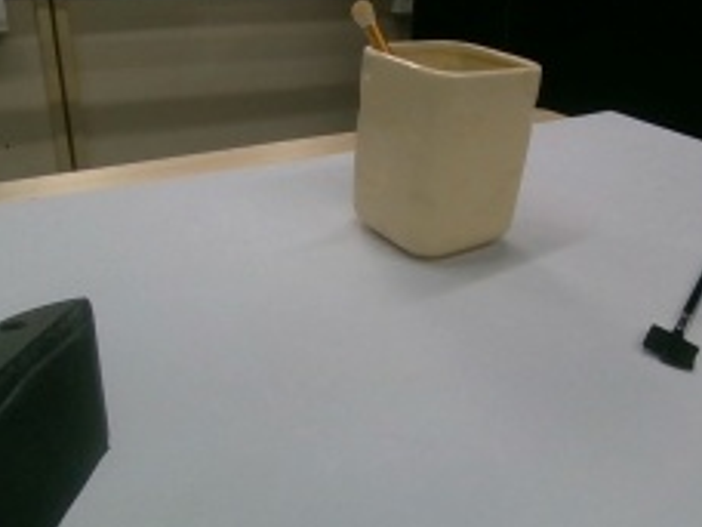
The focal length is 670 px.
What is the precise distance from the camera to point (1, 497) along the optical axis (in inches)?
2.57

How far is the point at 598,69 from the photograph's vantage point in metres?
1.33

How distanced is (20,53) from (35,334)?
1.51 meters

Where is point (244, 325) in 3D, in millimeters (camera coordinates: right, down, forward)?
(-51, 30, 325)

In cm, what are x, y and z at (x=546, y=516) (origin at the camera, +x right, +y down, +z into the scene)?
(6.8, 8.8, 23.0)

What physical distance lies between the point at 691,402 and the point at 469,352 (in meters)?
0.10

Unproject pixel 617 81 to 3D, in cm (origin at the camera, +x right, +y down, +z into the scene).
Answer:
(51.7, -35.2, 129.7)

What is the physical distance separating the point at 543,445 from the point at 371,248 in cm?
17.9

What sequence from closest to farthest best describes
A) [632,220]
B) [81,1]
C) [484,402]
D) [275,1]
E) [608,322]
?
[484,402] → [608,322] → [632,220] → [81,1] → [275,1]

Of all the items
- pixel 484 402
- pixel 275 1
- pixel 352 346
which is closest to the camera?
pixel 484 402

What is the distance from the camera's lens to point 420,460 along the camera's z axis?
0.823 feet

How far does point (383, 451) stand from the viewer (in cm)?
25.4

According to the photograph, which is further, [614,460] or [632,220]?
[632,220]

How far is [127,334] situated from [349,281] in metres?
0.12

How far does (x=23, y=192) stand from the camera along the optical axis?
1.622 ft

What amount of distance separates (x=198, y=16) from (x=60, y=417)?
1641 mm

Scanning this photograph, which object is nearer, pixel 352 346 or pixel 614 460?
pixel 614 460

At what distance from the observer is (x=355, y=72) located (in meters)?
1.89

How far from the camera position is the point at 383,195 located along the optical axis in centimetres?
39.6

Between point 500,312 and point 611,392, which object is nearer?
point 611,392

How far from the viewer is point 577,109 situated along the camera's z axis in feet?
4.64

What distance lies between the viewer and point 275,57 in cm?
172.9

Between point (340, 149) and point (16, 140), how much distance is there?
3.533 feet
